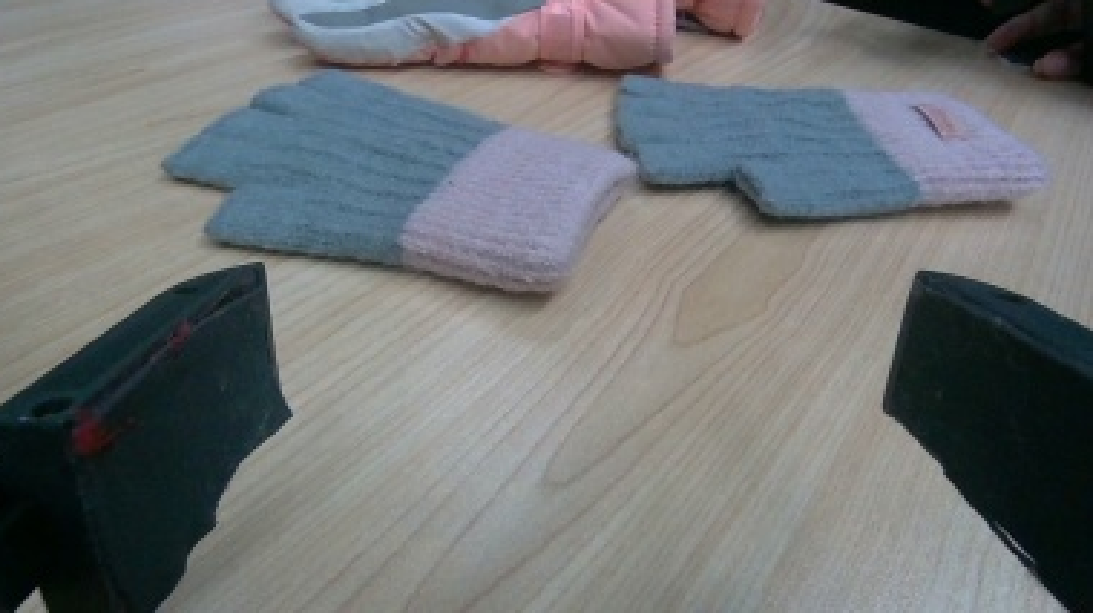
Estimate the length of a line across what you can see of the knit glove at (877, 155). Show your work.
Physical size ≈ 16.0 cm
Edge pixels: (620, 141), (1042, 165)
Apparent size = √((1042 - 620)² + (165 - 141)²) = 423 px
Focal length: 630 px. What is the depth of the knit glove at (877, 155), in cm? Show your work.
Depth = focal length × physical size / apparent size = 630 × 16.0 / 423 = 23.8 cm
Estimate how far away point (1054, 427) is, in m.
0.066
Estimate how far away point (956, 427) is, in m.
0.079
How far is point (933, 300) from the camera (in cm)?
8.2
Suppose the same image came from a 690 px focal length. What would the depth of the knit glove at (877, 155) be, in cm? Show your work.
Depth = focal length × physical size / apparent size = 690 × 16.0 / 423 = 26.1 cm
